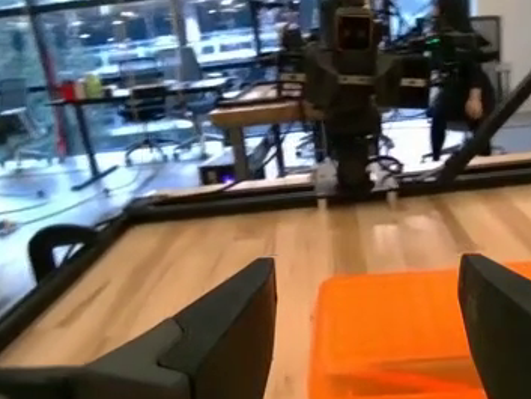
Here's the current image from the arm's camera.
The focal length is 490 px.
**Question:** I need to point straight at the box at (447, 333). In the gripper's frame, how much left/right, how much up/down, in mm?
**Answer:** Right: 66 mm and down: 135 mm.

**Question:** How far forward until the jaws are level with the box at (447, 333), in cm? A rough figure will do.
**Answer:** 17 cm.

